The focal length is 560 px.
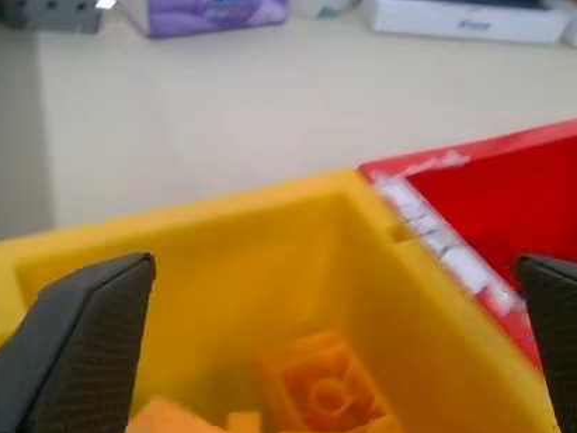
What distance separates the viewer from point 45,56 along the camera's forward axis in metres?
0.365

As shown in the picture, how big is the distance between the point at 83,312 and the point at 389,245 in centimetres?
11.1

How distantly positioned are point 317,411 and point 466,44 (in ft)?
1.282

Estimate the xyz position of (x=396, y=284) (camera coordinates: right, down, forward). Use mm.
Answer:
(33, 21, 168)

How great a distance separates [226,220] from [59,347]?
10.1cm

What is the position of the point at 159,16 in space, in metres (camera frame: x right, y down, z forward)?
(-0.090, -0.140, 0.388)

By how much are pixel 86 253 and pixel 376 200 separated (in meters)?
0.090

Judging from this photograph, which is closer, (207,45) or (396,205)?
(396,205)

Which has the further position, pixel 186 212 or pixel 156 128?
pixel 156 128

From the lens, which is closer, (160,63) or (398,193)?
(398,193)

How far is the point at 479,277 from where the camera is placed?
0.160 metres

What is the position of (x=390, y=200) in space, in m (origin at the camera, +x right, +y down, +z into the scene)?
(0.033, -0.005, 0.181)

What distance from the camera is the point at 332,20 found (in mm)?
468

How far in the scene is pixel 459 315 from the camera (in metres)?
0.151

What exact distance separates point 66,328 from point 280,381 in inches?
4.97

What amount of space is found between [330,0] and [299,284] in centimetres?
33.5

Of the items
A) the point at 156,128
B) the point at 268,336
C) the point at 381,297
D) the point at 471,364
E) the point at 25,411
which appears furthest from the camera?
the point at 156,128

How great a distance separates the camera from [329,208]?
0.184 m

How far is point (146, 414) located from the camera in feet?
0.531

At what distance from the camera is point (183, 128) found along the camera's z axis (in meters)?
0.323

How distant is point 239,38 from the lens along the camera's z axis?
1.382 ft

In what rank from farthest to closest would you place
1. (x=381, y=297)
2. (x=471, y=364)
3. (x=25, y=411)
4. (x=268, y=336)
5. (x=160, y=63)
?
(x=160, y=63) → (x=268, y=336) → (x=381, y=297) → (x=471, y=364) → (x=25, y=411)

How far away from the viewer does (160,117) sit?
0.329 meters
